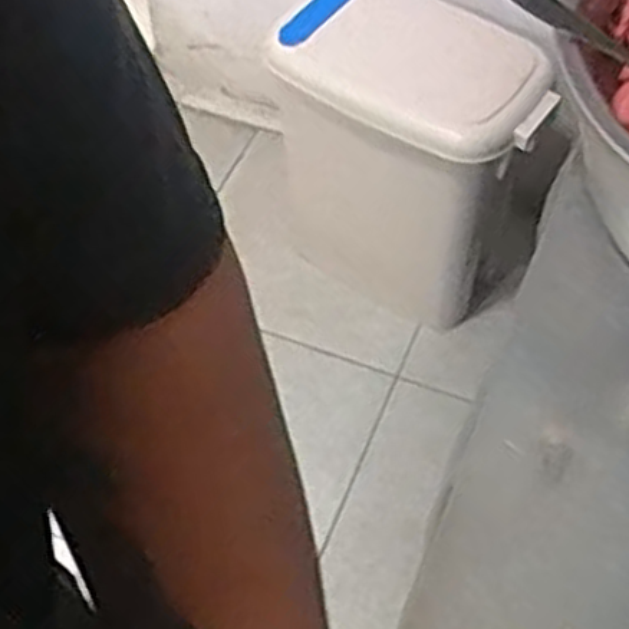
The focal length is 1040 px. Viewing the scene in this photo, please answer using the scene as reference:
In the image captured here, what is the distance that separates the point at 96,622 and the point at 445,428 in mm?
1101

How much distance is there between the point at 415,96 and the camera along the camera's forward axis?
4.086 feet

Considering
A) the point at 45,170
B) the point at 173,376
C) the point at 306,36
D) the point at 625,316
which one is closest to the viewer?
the point at 45,170

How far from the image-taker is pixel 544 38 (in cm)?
120.2

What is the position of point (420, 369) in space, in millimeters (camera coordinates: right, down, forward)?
(150, 78, 1478)

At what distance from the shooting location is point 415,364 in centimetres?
148.8

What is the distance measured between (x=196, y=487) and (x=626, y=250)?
12.11 inches

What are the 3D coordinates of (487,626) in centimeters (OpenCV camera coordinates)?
(7.6, 13.7, 46.4)

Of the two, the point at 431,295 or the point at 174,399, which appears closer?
the point at 174,399

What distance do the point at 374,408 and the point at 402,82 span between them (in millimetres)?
458

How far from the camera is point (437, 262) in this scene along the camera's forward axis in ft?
4.507

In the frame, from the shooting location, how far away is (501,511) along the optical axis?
1.637 feet

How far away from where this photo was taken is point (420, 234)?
52.93 inches

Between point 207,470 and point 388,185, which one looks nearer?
point 207,470

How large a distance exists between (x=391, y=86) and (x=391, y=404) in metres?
0.453

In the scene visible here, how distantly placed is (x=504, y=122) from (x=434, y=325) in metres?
0.371

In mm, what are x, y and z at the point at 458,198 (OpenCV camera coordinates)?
(178, -143, 1269)

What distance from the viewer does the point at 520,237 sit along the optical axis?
1.419 m

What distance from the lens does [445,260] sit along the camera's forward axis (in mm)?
1376

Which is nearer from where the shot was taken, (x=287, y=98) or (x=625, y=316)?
(x=625, y=316)

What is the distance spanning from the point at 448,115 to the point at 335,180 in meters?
0.203

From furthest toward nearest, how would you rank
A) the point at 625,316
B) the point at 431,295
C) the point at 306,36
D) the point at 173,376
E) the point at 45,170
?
the point at 431,295, the point at 306,36, the point at 625,316, the point at 173,376, the point at 45,170

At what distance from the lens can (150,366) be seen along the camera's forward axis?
0.348 meters
